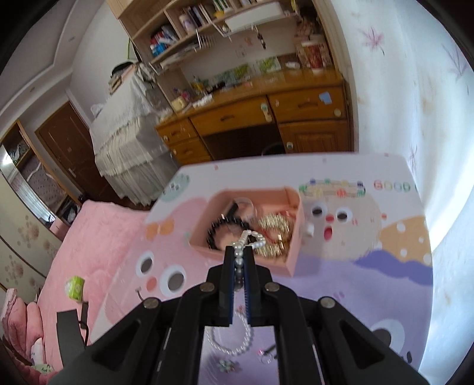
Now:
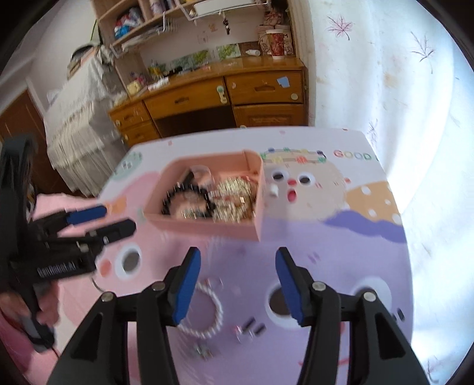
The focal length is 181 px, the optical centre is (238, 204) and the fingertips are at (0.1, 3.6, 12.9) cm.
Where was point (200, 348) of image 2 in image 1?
[225, 363]
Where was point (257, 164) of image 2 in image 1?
[296, 200]
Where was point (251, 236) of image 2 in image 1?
[284, 273]
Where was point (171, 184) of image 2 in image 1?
[216, 216]
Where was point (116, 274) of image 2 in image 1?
[161, 291]
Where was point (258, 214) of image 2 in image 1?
[293, 251]
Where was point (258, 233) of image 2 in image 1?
[290, 271]
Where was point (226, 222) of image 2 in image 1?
[265, 257]
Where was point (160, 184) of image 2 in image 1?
[206, 213]
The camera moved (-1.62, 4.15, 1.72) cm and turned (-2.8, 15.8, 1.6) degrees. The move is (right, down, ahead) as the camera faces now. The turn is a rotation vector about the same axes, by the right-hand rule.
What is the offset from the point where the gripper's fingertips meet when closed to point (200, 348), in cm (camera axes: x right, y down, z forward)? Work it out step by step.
Match in image 1: (225, 363)
Lens distortion: too large to triangulate
Estimated depth ≈ 16.4 cm
Right of the camera ≈ -4.6 cm
Down from the camera ≈ 17.5 cm
Offset = (right, down, depth) - fingertips = (-4.6, 17.5, 16.4) - (0.1, 3.6, 12.9) = (-4.7, 13.9, 3.5) cm
Between the fingers? no
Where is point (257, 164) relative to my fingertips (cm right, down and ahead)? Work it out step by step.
Match in image 1: (296, 200)
Lens distortion: small
Without the rotation = (296, 200) rotated by (2.8, -15.8, -1.6) degrees = (244, 191)
Shift in y = 191 - 164 = 27 px
Pixels from centre = 191 - 204 = -13 px
Depth = (focal length × move down - pixels from centre × move ahead) / shift = (181 × 4.15 - (-13) × 1.72) / 27 = (751.15 - (-22.36)) / 27 = 773.51 / 27 = 28.6 cm
Right of the camera = (x - centre x) × depth / focal length = (257 - 238) × 28.6 / 181 = 3.0 cm
Down from the camera = (y - centre y) × depth / focal length = (164 - 204) × 28.6 / 181 = -6.3 cm
Offset = (right, down, depth) - fingertips = (3.0, -6.3, 28.6) - (0.1, 3.6, 12.9) = (2.9, -9.9, 15.7) cm
Between the fingers? no
